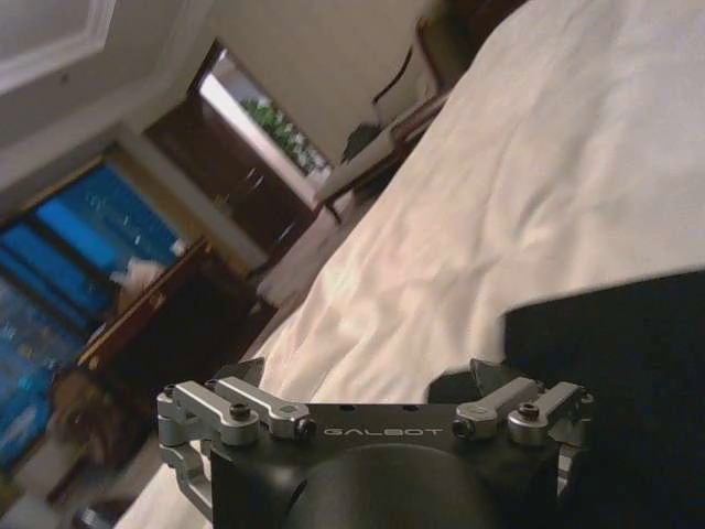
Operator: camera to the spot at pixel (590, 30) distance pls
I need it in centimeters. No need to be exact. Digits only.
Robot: 61
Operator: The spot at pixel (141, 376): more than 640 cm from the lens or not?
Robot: no
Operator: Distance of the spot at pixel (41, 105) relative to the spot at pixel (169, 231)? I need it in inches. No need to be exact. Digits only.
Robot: 61
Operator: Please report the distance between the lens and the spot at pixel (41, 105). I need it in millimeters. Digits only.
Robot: 3374
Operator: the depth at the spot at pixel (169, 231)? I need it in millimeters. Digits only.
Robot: 4522
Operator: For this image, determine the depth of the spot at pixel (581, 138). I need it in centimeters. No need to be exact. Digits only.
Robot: 40
